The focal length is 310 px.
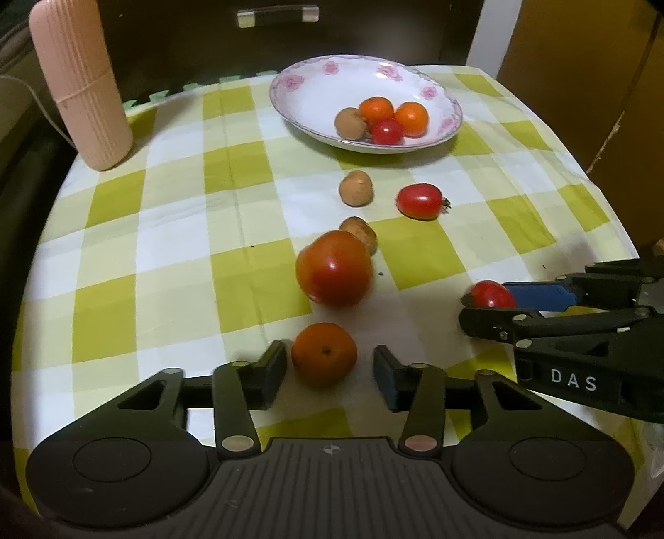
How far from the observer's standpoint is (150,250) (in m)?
0.191

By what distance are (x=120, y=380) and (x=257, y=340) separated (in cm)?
9.0

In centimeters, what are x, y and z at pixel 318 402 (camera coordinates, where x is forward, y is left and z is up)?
(15.7, 0.7, -6.5)

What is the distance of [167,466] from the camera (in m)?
0.048

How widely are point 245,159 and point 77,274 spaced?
0.166 metres

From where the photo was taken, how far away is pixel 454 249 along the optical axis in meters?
0.213

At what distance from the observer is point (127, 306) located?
0.557 ft

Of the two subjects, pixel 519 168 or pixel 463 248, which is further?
pixel 519 168

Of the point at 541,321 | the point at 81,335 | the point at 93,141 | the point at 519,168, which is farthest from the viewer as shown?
the point at 519,168

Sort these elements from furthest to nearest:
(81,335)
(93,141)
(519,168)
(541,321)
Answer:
(519,168)
(93,141)
(81,335)
(541,321)

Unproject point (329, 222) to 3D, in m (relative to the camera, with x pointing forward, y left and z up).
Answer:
(0.215, 0.002, 0.041)

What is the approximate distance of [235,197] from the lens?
0.719 feet

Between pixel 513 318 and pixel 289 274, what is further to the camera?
pixel 289 274

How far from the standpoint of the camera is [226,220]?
0.209 m

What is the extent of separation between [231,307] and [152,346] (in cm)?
5.5

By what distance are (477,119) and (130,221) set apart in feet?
1.208

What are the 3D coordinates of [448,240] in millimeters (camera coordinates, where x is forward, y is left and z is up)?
(217, -86, 30)

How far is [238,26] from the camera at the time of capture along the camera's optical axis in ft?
0.829

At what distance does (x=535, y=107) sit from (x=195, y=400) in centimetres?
99.9

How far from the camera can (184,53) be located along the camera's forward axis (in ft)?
0.856

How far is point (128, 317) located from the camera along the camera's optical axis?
0.545 ft

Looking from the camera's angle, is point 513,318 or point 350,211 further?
point 350,211

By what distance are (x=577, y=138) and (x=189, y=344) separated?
897 millimetres
